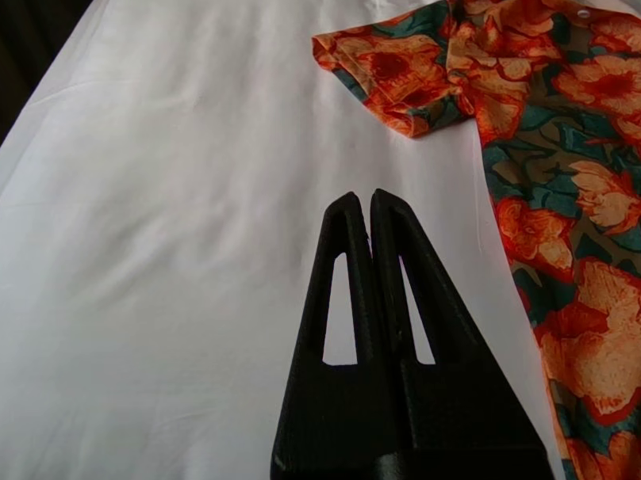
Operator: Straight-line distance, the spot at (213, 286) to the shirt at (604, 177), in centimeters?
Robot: 29.0 cm.
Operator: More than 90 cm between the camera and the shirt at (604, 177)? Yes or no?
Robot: No.
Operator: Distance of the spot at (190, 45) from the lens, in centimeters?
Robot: 50.1 cm.
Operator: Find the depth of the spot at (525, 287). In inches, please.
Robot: 12.4 in.
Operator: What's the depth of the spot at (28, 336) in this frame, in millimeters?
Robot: 277 mm.
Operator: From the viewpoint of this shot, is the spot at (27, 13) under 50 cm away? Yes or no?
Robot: No.
